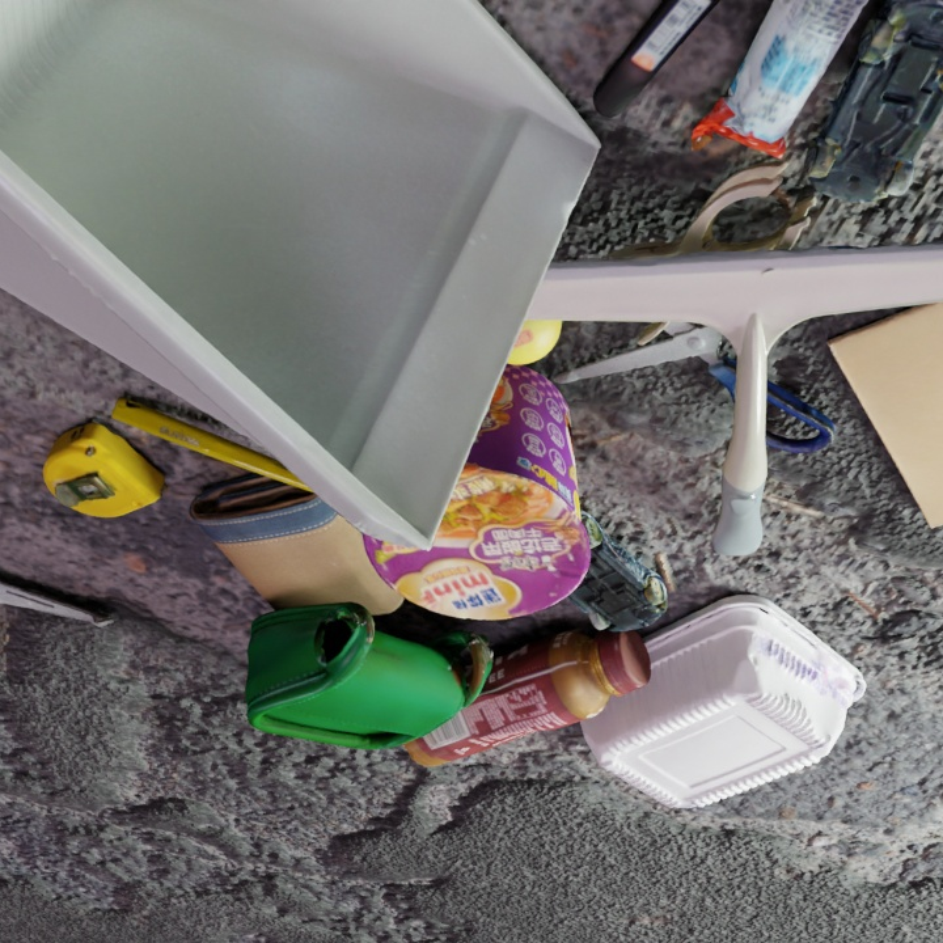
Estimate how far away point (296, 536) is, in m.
0.70
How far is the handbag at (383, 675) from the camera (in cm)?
74.2
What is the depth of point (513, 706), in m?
0.76
